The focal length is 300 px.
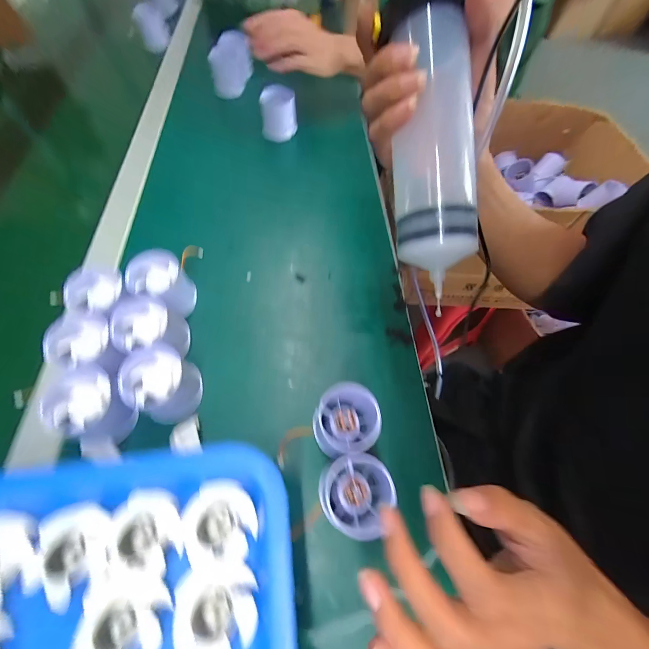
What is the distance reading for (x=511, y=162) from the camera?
66.0cm

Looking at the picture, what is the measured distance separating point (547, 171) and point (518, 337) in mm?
465

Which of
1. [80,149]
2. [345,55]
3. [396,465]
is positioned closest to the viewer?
[396,465]

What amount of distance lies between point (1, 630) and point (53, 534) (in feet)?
0.167

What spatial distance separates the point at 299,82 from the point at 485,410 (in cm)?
56.3

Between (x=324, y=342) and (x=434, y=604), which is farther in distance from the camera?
(x=324, y=342)

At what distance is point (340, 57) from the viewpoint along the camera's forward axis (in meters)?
0.466

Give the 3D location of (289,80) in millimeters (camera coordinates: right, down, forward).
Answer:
(-54, -380, 463)

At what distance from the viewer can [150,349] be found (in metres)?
0.274

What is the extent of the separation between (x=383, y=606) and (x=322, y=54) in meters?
0.633

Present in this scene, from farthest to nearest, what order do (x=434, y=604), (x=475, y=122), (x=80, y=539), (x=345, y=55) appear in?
(x=345, y=55) → (x=475, y=122) → (x=80, y=539) → (x=434, y=604)

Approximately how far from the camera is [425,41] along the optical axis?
0.200 metres

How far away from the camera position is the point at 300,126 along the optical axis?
537 millimetres

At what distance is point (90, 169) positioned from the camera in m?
0.822

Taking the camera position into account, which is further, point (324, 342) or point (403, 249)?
point (324, 342)

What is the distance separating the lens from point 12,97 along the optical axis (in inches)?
24.17

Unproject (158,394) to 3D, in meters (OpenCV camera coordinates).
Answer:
(-0.147, 0.062, 0.264)

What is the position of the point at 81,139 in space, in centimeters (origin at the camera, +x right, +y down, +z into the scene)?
(-63.2, -48.3, 77.5)

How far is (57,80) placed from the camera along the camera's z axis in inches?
26.84

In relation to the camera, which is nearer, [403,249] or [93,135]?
[403,249]

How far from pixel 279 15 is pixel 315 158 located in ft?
0.693

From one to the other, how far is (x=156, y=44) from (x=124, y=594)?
98.3 centimetres

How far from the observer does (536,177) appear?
0.688 m
